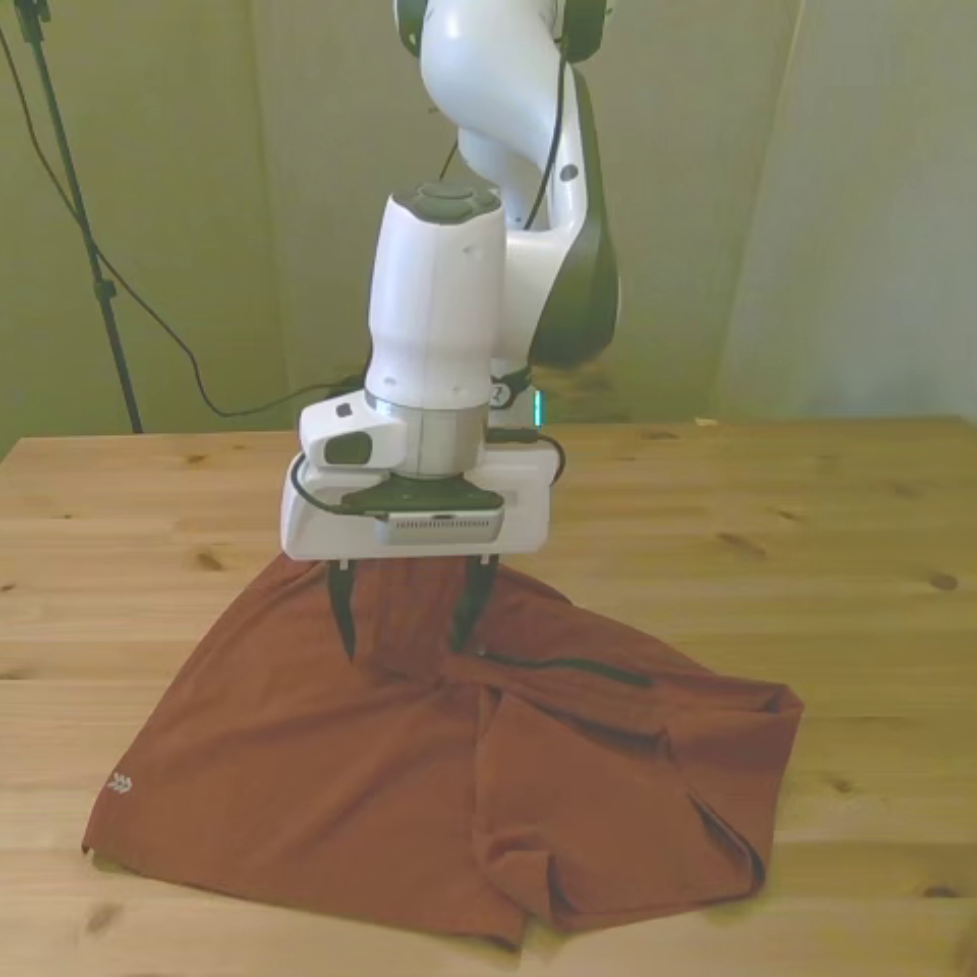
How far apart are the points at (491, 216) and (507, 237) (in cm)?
9.4
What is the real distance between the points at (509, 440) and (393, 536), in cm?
11.0
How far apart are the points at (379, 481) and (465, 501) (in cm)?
6.9
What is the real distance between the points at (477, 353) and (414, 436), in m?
0.068
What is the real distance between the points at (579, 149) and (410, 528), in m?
0.316
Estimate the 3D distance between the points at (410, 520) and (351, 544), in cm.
4.7
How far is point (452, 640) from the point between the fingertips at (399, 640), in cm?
4.3
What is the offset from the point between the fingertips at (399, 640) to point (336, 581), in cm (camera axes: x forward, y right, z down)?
-4.8, -4.9, -5.4
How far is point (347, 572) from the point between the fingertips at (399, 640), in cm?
8.8
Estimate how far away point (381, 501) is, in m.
0.570
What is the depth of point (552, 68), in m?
0.619
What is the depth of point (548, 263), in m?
0.555
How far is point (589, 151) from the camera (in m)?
0.603
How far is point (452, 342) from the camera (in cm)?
49.5
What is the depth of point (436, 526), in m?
0.583
